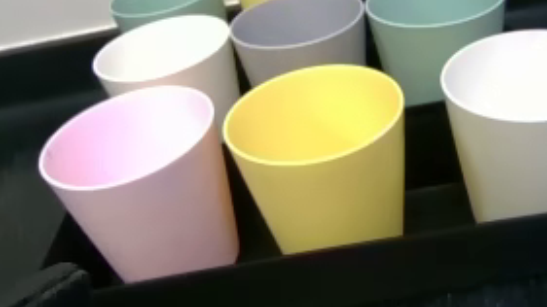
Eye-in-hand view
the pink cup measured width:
66 millimeters
